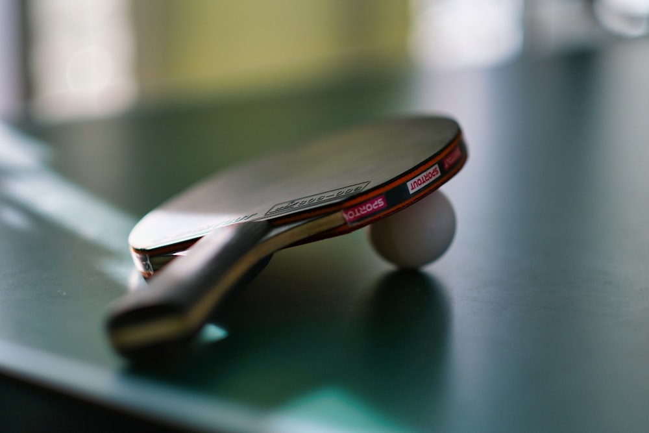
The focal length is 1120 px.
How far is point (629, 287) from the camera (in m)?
0.51
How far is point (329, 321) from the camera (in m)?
0.48
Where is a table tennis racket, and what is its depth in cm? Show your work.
Pixel: (271, 221)
Opposite edges: (110, 311), (455, 122)
Size in pixels = √((455 - 110)² + (311 - 122)²) = 393 px
Actual size ≈ 17.7 cm
Depth = focal length × actual size / size in pixels = 1120 × 17.7 / 393 = 50.4 cm
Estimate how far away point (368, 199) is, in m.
0.48
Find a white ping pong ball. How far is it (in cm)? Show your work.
Pixel: (416, 232)
Opposite edges: (377, 252), (454, 211)
Size in pixels = √((454 - 377)² + (252 - 211)²) = 87 px
Actual size ≈ 4.3 cm
Depth = focal length × actual size / size in pixels = 1120 × 4.3 / 87 = 55.4 cm
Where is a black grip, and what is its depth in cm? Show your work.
Pixel: (184, 293)
Opposite edges: (117, 350), (269, 222)
Size in pixels = √((269 - 117)² + (350 - 222)²) = 199 px
Actual size ≈ 7.3 cm
Depth = focal length × actual size / size in pixels = 1120 × 7.3 / 199 = 41.1 cm
